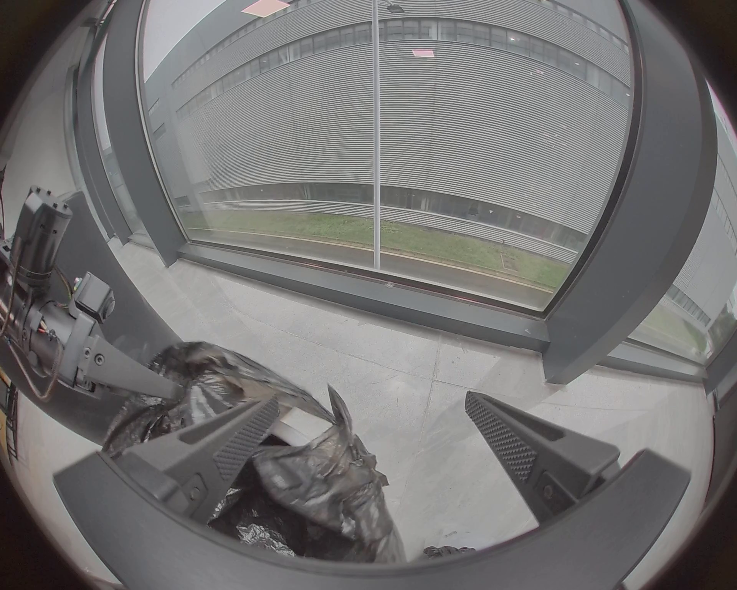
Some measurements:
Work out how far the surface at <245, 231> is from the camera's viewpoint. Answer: Roughly 568 mm.
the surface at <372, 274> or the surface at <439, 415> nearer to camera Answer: The surface at <439, 415>.
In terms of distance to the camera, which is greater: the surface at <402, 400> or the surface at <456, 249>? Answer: The surface at <456, 249>.
